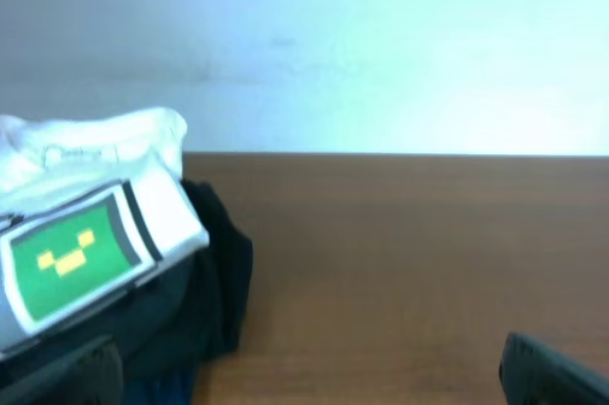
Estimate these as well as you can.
Operator: How far is the fingertip position from the white shirt at pixel (62, 242) (cm)?
Robot: 20.3
